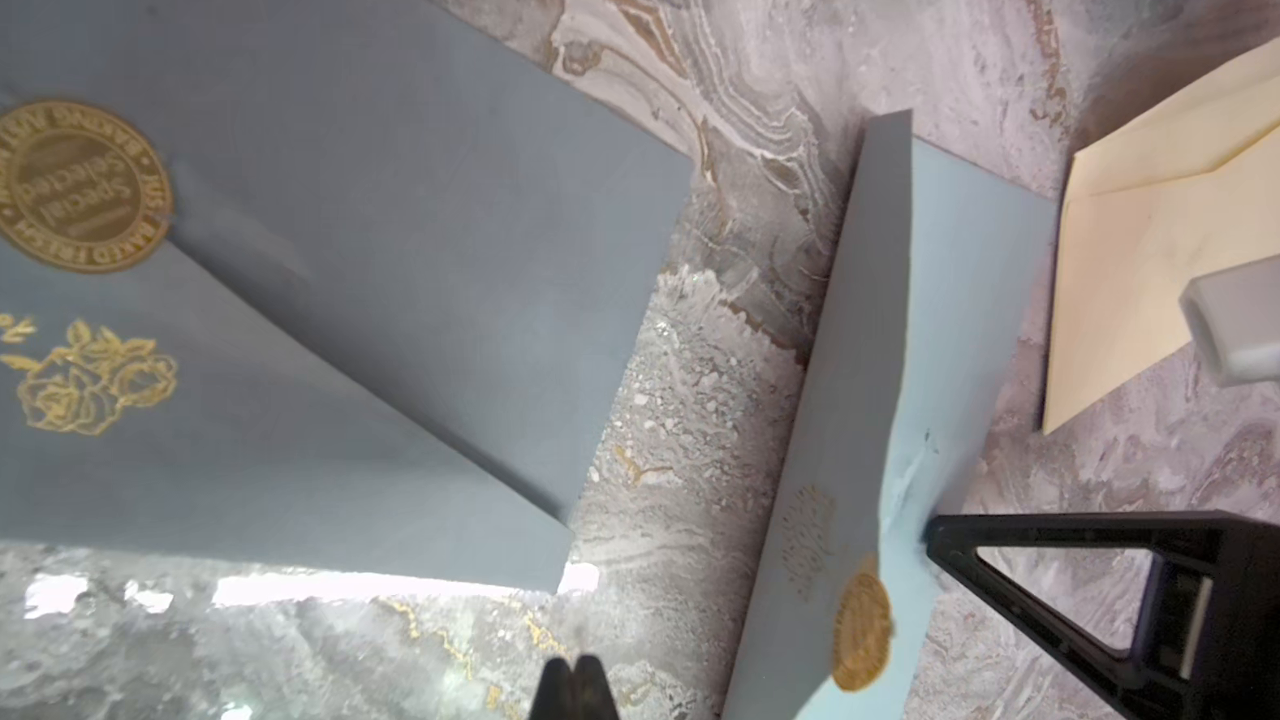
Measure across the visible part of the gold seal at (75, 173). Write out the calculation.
Real size ≈ 2.4 cm
Edge pixels: (51, 264), (94, 108)
Size in pixels = √((94 - 51)² + (264 - 108)²) = 162 px
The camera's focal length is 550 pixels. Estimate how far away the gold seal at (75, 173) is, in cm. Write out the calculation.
Distance = focal length · real size / size in pixels = 550 · 2.4 / 162 = 8.1 cm
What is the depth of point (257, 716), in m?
0.123
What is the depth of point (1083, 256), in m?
0.219
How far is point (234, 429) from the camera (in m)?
0.105
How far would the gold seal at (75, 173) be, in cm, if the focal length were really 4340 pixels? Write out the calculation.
Distance = focal length · real size / size in pixels = 4340 · 2.4 / 162 = 64.3 cm
